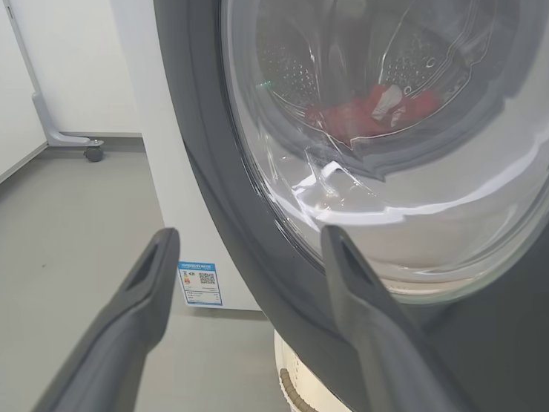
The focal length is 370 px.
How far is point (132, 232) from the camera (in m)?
0.802
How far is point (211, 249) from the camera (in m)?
0.534
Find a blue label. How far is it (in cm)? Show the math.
Position in the image: (199, 283)
Endpoints: (182, 287), (218, 280)
Size in pixels = sqrt((218 - 182)^2 + (287 - 280)^2) = 37 px
Actual size ≈ 6.1 cm
Distance from the camera = focal length * actual size / size in pixels = 370 * 6.1 / 37 = 61.0 cm
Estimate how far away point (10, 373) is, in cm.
53.8
